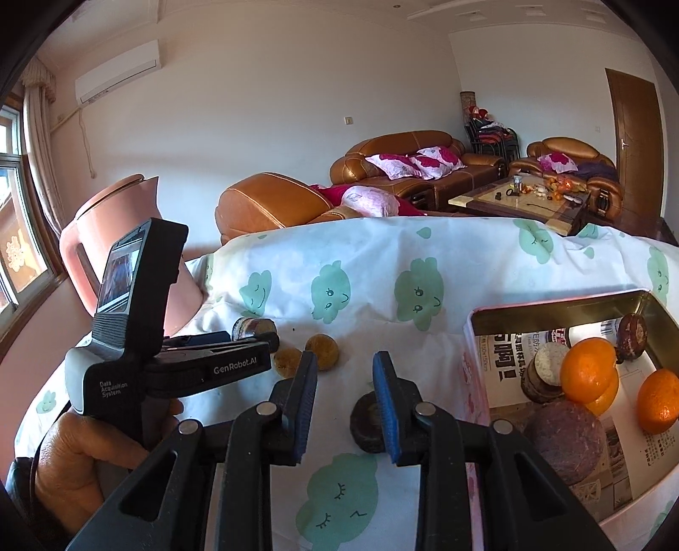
[request] Answer this for the image: pixel (329,306) closer to the camera than pixel (196,195)? Reply YES or NO.
[reply] YES
[request] How far from pixel (154,121) is pixel (391,251)?
[reply] 238.3 cm
[request] what's the real distance the dark round fruit at (366,426) to pixel (196,195)
[reply] 231.0 cm
[request] How far is the dark round fruit at (366,426) from where the picture was taken?
[reply] 13.0 cm
[request] From where this photo was taken, how far away is pixel (222,226)?
[reply] 174.9 cm
[request] Would you say pixel (237,206) sits under 50 cm away from the camera? Reply YES or NO.
[reply] NO
[request] Order pixel (391,251) and pixel (154,121) by distance to the camera: which is closest?
[reply] pixel (391,251)
